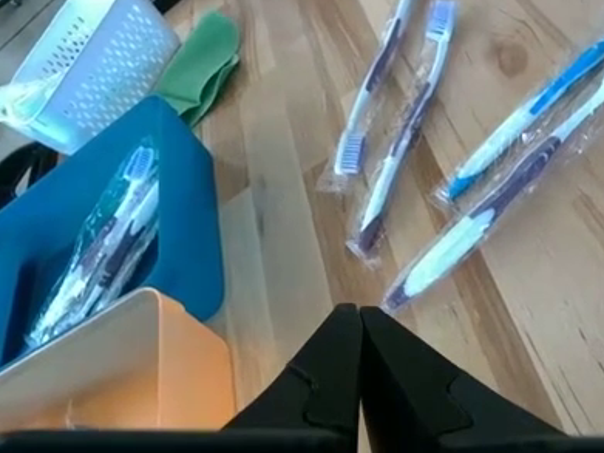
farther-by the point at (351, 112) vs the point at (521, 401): 15.3 centimeters
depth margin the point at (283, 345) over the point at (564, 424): 10.0 centimeters
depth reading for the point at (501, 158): 27.3 centimeters
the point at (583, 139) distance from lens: 25.2 centimeters
